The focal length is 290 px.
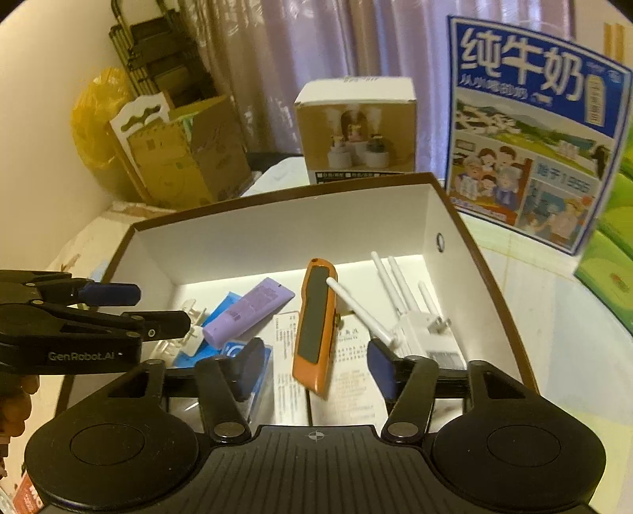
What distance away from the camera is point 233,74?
1.33 meters

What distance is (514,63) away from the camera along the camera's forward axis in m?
0.20

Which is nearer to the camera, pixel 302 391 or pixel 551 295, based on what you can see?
pixel 302 391

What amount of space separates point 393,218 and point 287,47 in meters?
1.31

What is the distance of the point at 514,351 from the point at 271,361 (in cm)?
20.0

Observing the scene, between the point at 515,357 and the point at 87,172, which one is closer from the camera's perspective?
the point at 515,357

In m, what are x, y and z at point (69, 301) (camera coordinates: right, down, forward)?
(-0.176, 0.020, 0.156)

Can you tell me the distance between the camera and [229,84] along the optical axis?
140.2cm

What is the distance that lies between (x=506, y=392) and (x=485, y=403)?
0.050 feet

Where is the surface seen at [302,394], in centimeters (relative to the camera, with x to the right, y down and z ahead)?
(-1.1, 9.8, 22.5)

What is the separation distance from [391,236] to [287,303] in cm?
14.1

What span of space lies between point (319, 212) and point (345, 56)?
1157 millimetres

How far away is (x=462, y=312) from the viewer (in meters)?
0.24

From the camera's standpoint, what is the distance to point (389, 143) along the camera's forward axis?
296 mm

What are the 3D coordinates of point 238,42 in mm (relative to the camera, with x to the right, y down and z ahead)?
(-407, -1206, 1154)

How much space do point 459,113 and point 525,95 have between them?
0.301 feet

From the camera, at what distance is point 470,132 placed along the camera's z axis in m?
0.30

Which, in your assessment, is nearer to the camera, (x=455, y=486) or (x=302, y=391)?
(x=455, y=486)

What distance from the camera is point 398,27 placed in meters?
0.81

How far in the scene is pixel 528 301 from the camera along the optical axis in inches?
11.04

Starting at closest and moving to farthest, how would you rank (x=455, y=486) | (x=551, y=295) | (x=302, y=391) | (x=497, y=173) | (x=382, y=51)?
(x=455, y=486) < (x=302, y=391) < (x=551, y=295) < (x=497, y=173) < (x=382, y=51)

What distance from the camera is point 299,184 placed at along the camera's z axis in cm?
50.0

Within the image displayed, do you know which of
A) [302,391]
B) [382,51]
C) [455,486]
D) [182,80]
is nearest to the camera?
[455,486]
